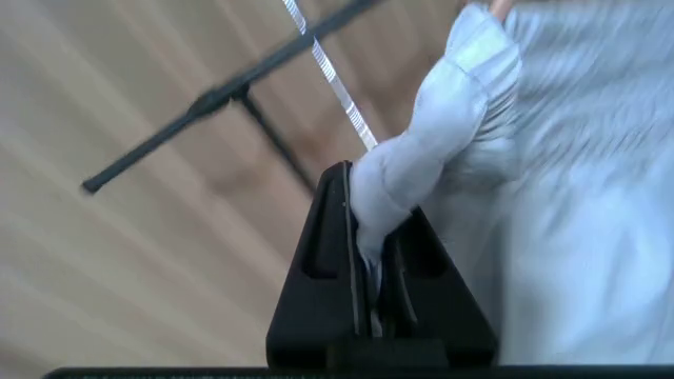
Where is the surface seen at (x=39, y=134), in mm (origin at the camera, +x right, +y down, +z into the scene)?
(-554, -100, 638)

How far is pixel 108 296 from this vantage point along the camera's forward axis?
0.867m

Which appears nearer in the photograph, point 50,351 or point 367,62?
point 367,62

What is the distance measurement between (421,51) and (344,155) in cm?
26.6

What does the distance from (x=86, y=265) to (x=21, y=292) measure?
0.182m

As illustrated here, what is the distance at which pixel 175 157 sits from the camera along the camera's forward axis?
0.700 m

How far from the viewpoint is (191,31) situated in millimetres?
598

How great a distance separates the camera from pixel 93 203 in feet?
2.370

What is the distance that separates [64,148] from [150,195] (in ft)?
0.567

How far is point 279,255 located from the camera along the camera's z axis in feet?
2.932

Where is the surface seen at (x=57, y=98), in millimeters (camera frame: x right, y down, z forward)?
(-495, -159, 607)

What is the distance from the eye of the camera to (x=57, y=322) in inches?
34.99

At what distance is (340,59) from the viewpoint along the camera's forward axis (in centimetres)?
66.5

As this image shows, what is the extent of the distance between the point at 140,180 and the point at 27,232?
28.3 centimetres

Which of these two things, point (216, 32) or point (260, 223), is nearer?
point (216, 32)

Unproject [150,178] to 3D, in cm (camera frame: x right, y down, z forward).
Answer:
(-38.6, -1.9, 71.4)

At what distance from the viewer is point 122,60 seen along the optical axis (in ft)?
1.958

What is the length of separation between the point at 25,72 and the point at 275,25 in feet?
1.410

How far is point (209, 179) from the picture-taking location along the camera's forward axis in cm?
74.1

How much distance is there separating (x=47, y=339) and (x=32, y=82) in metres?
0.726

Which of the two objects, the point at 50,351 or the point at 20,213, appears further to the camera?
the point at 50,351
